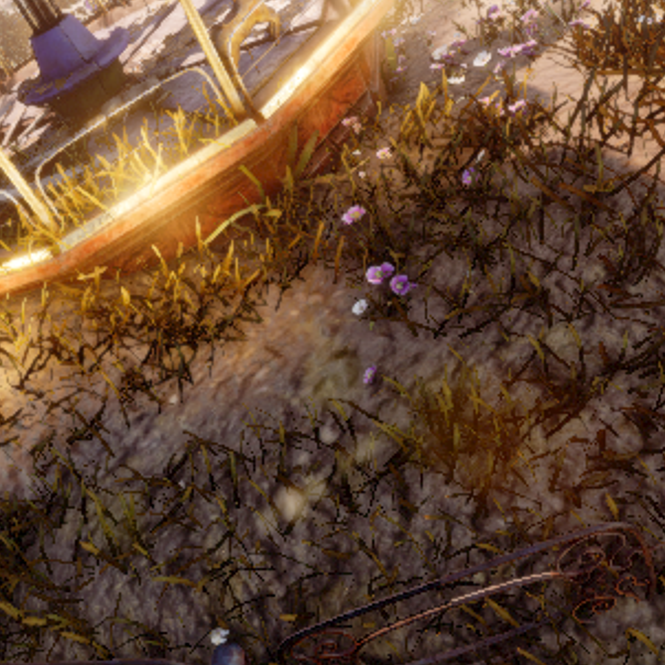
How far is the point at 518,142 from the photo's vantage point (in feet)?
20.1

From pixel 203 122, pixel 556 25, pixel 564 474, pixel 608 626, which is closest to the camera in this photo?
pixel 608 626

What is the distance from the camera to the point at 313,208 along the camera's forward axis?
6.55 m

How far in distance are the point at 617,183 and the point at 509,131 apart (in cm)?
122

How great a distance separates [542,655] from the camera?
140 inches

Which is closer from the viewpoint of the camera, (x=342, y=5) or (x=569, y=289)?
(x=569, y=289)

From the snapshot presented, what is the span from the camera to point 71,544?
14.5ft

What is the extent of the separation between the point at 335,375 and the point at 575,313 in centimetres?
153

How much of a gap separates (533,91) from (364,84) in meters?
1.63

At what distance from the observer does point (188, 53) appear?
8.45m

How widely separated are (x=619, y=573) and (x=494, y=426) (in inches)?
39.1

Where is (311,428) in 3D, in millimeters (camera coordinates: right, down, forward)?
(-171, 630, 4701)

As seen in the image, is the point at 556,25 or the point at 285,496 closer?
the point at 285,496

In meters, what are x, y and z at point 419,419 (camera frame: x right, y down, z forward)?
(0.48, 0.52, 4.44)

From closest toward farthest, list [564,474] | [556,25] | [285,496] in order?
[564,474], [285,496], [556,25]

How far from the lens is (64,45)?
797 centimetres

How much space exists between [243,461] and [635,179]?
3022 millimetres

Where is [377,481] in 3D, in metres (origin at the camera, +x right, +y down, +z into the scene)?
(0.22, 0.84, 4.11)

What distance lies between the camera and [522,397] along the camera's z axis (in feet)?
14.0

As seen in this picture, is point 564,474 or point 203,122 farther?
point 203,122

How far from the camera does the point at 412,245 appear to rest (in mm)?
5713

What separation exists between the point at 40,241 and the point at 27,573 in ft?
9.50

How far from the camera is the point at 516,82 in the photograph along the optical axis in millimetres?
7287
